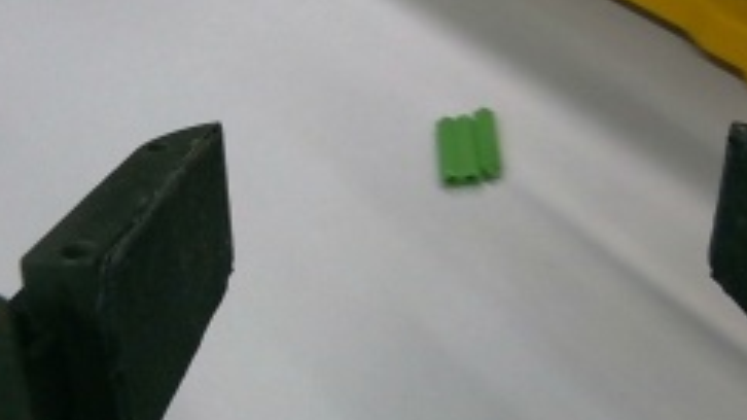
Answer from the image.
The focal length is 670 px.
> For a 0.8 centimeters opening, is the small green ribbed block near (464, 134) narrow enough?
no
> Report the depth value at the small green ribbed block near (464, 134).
approximately 21.2 centimeters
